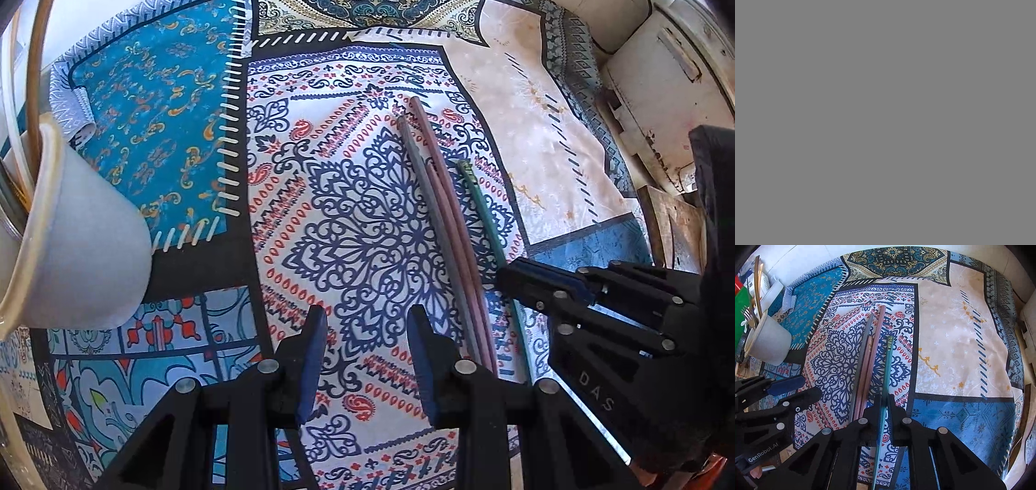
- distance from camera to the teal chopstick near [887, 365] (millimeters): 134
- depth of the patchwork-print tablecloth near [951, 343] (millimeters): 130
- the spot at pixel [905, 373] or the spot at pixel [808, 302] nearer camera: spot at pixel [905, 373]
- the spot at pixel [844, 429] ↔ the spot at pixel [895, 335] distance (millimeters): 122
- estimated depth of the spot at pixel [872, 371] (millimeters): 137
